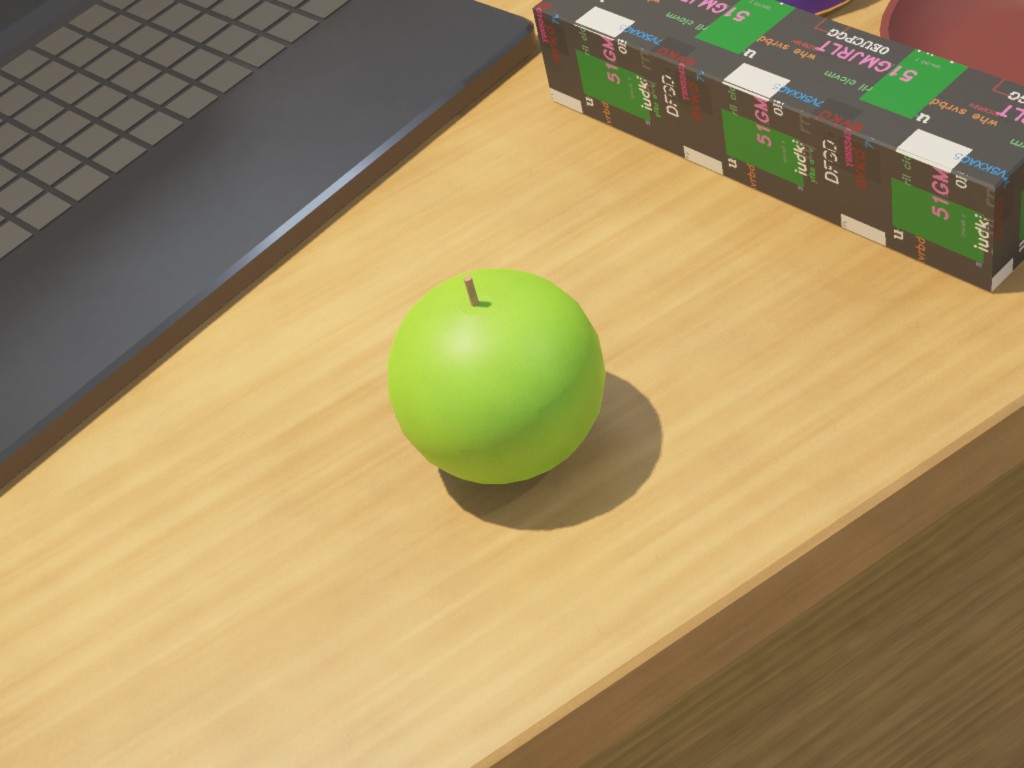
Operator: In three-dimensional space, how far apart are the spot at pixel x=685, y=29 and the spot at pixel x=602, y=345? In cm, please.
Robot: 12 cm
Operator: What depth does the camera see the spot at pixel x=685, y=29 at? In cm, please.
Robot: 54 cm
Operator: How far off is the spot at pixel x=888, y=179 from the spot at pixel x=741, y=86? In cm, please.
Robot: 6 cm
Operator: How far does the camera sit from the spot at pixel x=602, y=345? In cm, please.
Robot: 51 cm
Operator: From where this photo was taken, how far away is the spot at pixel x=811, y=575? In cm, please.
Robot: 45 cm
